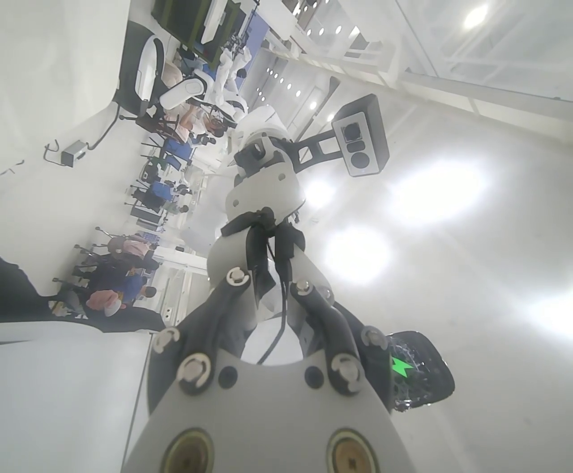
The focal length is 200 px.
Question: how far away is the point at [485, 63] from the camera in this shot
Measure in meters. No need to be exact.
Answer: About 3.75 m from the camera.

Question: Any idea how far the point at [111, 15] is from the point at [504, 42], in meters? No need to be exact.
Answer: Straight line: 6.30 m.

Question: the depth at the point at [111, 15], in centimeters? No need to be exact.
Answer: I'd say 32 cm.

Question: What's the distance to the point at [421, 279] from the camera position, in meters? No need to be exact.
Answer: Close to 3.92 m.

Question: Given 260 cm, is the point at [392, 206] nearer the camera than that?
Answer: no

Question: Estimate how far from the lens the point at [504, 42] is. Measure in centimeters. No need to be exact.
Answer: Depth: 360 cm.

